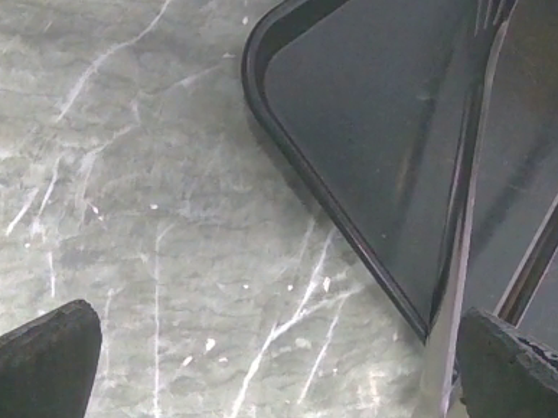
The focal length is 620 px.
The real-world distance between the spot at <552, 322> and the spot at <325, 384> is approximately 0.148 metres.
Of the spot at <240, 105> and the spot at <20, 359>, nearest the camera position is the spot at <20, 359>.
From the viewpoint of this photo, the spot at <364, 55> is 0.337 metres away.
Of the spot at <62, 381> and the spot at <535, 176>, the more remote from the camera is the spot at <535, 176>.
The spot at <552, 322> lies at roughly 0.362 metres from the camera.
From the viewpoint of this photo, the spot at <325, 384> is 0.319 metres away.
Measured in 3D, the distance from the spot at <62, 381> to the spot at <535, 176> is 0.314 metres.
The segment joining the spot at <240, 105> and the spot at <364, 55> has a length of 0.075 metres.
